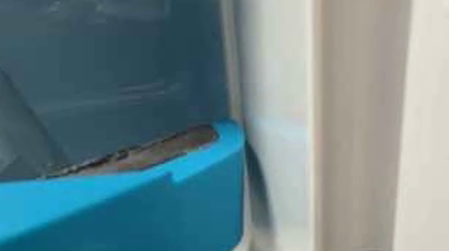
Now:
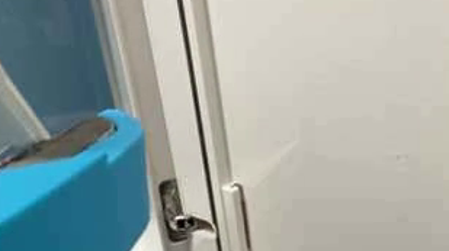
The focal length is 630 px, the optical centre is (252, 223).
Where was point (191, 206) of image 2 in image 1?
out of view
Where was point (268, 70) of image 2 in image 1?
out of view
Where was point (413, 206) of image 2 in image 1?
out of view
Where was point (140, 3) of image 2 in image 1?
out of view
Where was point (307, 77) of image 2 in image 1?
out of view
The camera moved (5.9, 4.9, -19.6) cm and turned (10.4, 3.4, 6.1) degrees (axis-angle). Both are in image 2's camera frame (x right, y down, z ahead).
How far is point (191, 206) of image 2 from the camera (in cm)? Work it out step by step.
Match in image 1: out of view, so can't triangulate
Depth by eye ≈ 31.0 cm
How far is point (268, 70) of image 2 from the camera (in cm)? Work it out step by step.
Match in image 1: out of view, so can't triangulate
Depth by eye ≈ 24.2 cm
